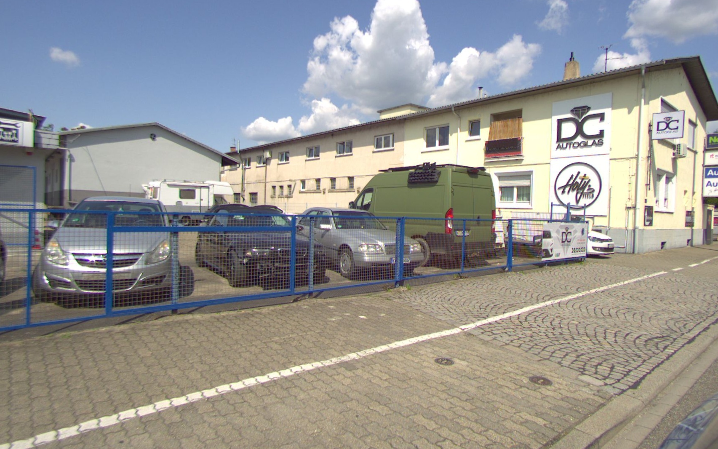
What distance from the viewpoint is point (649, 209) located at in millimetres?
16888

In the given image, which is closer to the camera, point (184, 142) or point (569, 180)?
point (569, 180)

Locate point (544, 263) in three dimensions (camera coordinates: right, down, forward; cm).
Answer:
(535, 108, 1214)

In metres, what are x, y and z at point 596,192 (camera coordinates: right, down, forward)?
(10.23, -1.33, 18.07)

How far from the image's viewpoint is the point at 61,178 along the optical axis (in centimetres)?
3150

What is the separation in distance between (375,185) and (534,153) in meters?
11.4

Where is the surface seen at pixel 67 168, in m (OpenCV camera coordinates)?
(-19.60, -3.63, 27.87)

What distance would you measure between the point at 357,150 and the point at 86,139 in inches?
739

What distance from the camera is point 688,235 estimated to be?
21.0 metres

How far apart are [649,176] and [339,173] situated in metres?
20.0

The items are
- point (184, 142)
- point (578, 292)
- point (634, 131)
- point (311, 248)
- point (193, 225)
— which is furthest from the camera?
point (184, 142)

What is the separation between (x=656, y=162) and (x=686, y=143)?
3.00m

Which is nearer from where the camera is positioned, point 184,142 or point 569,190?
point 569,190

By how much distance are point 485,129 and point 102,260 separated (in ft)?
67.7

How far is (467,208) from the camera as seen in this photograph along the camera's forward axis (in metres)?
10.5

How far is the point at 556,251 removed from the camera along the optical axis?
11.8 meters

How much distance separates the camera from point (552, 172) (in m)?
19.6

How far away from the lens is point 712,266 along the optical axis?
529 inches

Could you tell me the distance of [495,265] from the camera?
446 inches

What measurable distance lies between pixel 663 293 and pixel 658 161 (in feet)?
39.8

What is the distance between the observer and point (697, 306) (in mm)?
7060

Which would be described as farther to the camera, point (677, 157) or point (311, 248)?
point (677, 157)

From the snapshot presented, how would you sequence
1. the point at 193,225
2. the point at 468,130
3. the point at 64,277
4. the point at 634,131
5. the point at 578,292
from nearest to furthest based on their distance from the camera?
1. the point at 64,277
2. the point at 193,225
3. the point at 578,292
4. the point at 634,131
5. the point at 468,130
